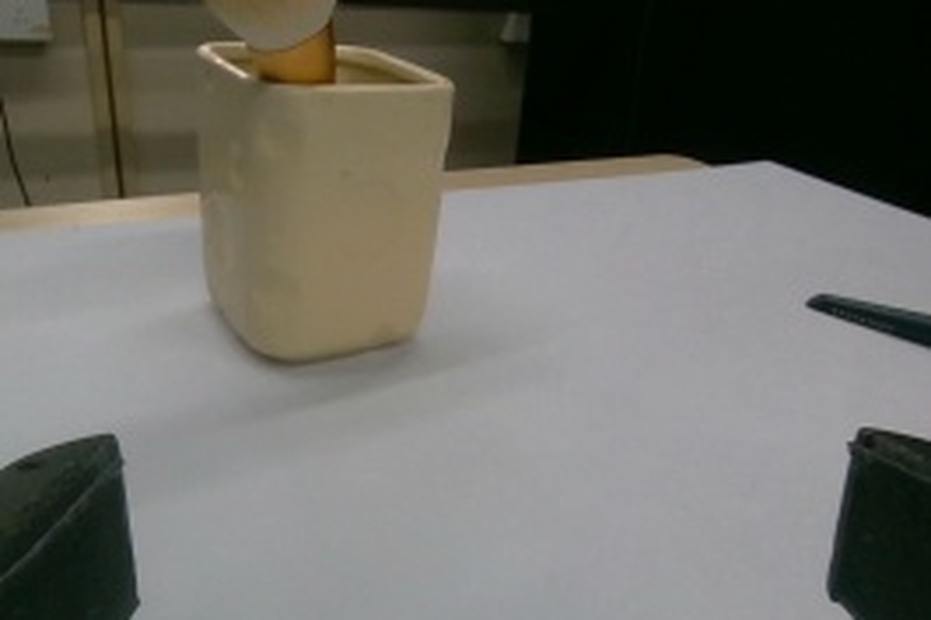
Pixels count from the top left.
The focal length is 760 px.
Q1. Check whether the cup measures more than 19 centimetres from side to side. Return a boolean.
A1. False

